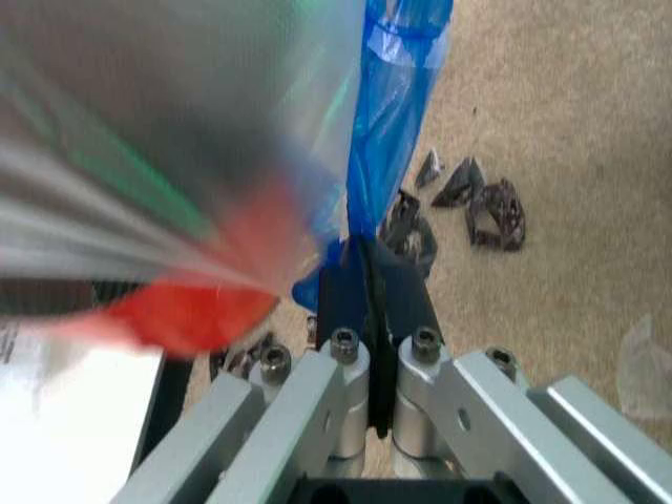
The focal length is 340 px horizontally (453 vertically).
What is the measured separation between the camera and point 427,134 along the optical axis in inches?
17.57

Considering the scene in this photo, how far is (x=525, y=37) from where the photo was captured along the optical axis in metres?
0.427

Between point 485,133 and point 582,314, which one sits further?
point 485,133

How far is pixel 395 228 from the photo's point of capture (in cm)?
40.8

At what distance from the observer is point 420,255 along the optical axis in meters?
0.385

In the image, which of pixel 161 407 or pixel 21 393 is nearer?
pixel 21 393

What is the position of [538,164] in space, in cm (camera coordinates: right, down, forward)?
(21.7, -7.1, 36.1)

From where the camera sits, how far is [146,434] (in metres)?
0.447

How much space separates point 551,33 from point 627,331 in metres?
0.283

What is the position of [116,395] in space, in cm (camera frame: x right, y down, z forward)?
(-26.8, 13.1, 41.8)

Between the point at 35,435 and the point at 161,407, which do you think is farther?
the point at 161,407

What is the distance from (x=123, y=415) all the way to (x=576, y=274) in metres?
0.515

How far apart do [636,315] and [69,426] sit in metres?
0.555

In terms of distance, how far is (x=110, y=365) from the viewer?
41.6 cm

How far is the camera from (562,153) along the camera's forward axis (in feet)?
1.158

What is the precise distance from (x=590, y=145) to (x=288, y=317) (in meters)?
0.369

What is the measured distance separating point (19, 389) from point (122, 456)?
137mm

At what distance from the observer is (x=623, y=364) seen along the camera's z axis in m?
0.267

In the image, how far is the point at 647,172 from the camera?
0.308 m

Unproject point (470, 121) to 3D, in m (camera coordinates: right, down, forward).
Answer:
(0.169, -0.122, 0.422)

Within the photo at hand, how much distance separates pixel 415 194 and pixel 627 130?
0.682 feet
